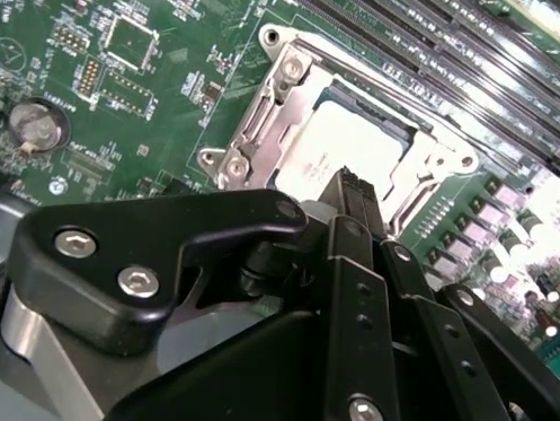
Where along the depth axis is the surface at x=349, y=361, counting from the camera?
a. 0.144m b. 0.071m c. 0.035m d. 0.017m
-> b
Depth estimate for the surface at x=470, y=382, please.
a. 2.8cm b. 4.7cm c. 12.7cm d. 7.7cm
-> d
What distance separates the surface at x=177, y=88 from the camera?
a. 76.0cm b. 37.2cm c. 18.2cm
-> c
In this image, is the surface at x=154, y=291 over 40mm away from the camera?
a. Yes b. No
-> a
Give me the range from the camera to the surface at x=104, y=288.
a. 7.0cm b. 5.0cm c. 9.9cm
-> a
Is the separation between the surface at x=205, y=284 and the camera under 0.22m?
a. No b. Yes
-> b
